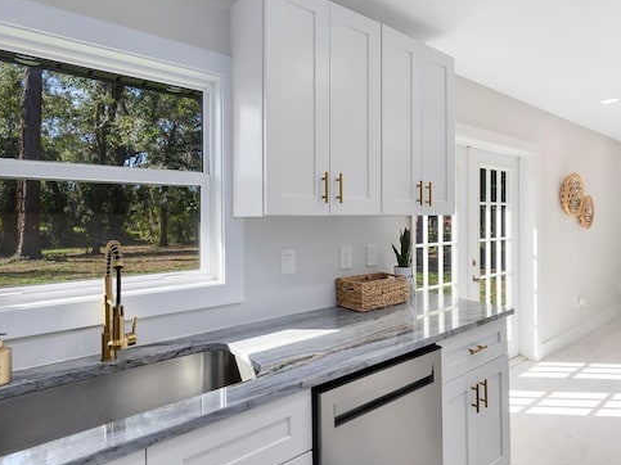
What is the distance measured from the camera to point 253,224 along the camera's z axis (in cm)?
186

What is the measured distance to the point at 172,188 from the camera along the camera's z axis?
1.75m

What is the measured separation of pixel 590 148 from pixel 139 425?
5227 millimetres

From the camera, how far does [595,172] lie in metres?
4.62

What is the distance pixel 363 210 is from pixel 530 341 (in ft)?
9.39

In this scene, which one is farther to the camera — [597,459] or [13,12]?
[597,459]

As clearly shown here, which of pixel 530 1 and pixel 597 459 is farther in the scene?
pixel 597 459

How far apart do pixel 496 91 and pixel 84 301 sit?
315 centimetres

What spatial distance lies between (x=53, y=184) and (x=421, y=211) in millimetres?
1575

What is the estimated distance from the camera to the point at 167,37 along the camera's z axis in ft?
5.33

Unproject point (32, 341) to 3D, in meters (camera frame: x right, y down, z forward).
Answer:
(-0.89, 0.35, 1.39)

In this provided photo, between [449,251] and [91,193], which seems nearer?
[91,193]

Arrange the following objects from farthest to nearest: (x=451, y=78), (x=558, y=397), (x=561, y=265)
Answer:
1. (x=561, y=265)
2. (x=558, y=397)
3. (x=451, y=78)

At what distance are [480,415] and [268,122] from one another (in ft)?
5.20

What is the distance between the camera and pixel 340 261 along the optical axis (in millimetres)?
2181

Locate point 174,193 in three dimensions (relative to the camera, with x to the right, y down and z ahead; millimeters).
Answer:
(-570, -167, 1759)

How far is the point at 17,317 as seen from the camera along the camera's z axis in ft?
4.41

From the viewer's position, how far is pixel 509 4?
1.86 m

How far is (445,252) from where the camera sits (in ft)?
10.2

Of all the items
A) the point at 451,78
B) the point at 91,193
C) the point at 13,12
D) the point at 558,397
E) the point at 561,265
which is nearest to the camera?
the point at 13,12

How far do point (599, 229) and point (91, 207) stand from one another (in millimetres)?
5310

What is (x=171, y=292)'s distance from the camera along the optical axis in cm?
163

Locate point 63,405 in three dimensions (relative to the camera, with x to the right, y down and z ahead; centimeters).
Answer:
(-75, 53, 131)
